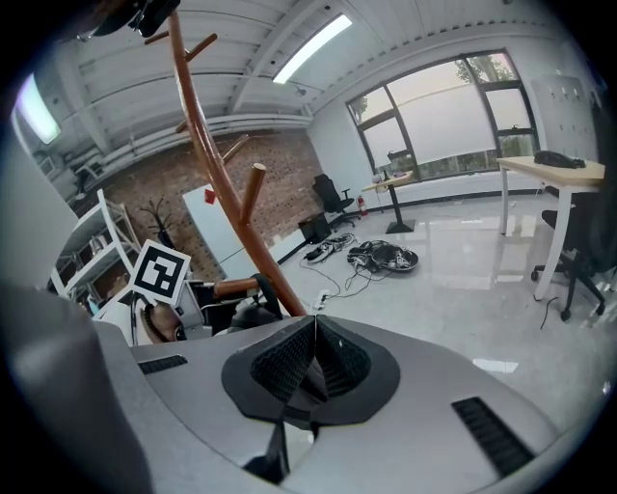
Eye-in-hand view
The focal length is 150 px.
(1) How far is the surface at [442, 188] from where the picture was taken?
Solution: 2.0 meters
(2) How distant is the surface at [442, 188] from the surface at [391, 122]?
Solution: 1.6 meters
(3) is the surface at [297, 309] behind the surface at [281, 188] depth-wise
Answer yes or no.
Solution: no
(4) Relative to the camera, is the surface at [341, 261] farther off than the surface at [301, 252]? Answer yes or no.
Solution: no
